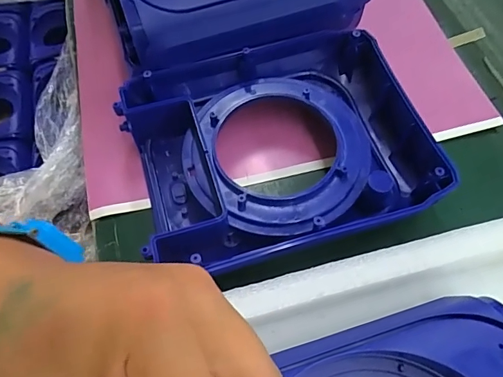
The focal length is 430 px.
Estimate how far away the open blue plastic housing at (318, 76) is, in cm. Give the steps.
Edges: (143, 250), (459, 181)
Real size ≈ 26.2 cm
Apparent size = √((459 - 143)² + (250 - 181)²) = 323 px
Depth = focal length · real size / apparent size = 430 · 26.2 / 323 = 34.9 cm
